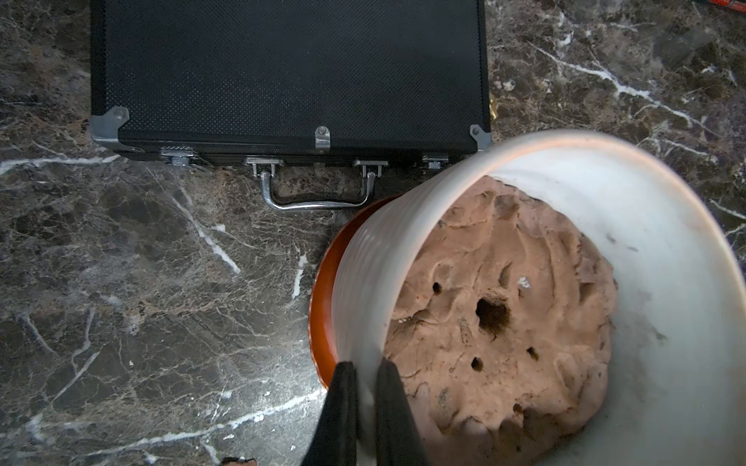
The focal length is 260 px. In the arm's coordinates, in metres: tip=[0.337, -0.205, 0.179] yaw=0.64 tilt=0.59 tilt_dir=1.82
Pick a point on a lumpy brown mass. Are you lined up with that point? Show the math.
Lumpy brown mass: at (504, 322)
Spot straight below the gripper: (366, 373)
Gap right in the picture ≈ 0.078 m
Gap up in the picture ≈ 0.006 m
Picture right, in the arm's axes = (cos(yaw), sin(yaw)) = (cos(0.64), sin(0.64)) = (0.802, 0.597)
Picture up, in the arm's axes = (-sin(yaw), cos(yaw)) = (-0.597, 0.802)
Move = gap right * picture right + gap up * picture up = 0.078 * (0.802, 0.597) + 0.006 * (-0.597, 0.802) = (0.059, 0.051) m
New position = tip + move = (0.337, -0.205) + (0.059, 0.051) = (0.396, -0.154) m
Distance to move = sqrt(0.059^2 + 0.051^2) = 0.078 m
Lined up (within 0.02 m)? 0.078 >= 0.02, so no
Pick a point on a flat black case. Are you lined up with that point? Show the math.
Flat black case: at (283, 68)
Spot straight below the gripper: (366, 373)
Gap right in the picture ≈ -0.038 m
Gap up in the picture ≈ 0.167 m
Picture right, in the arm's axes = (cos(yaw), sin(yaw)) = (cos(0.64), sin(0.64)) = (0.802, 0.597)
Picture up, in the arm's axes = (-sin(yaw), cos(yaw)) = (-0.597, 0.802)
Move = gap right * picture right + gap up * picture up = -0.038 * (0.802, 0.597) + 0.167 * (-0.597, 0.802) = (-0.130, 0.111) m
New position = tip + move = (0.337, -0.205) + (-0.130, 0.111) = (0.207, -0.094) m
Distance to move = sqrt((-0.130)^2 + 0.111^2) = 0.171 m
Lined up (within 0.02 m)? 0.171 >= 0.02, so no
